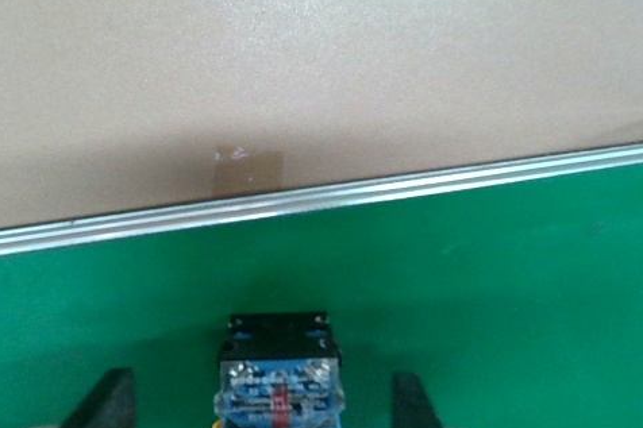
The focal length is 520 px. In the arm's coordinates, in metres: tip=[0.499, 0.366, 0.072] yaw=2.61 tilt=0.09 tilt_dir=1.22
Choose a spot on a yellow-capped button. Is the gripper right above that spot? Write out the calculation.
Yellow-capped button: at (276, 396)
Going straight down, the gripper lands at: (267, 392)
Offset right in the picture ≈ 0.004 m
Offset up in the picture ≈ 0.014 m
Picture right, in the arm's axes = (cos(yaw), sin(yaw)) = (cos(2.61), sin(2.61)) = (-0.862, 0.507)
Picture up, in the arm's axes = (-sin(yaw), cos(yaw)) = (-0.507, -0.862)
Move = offset right × picture right + offset up × picture up = 0.004 × (-0.862, 0.507) + 0.014 × (-0.507, -0.862) = (-0.011, -0.010) m
New position = tip + move = (0.499, 0.366) + (-0.011, -0.010) = (0.488, 0.356) m
Distance to move = √((-0.011)² + (-0.010)²) = 0.015 m
Lined up (within 0.02 m)? 0.015 < 0.02, so yes
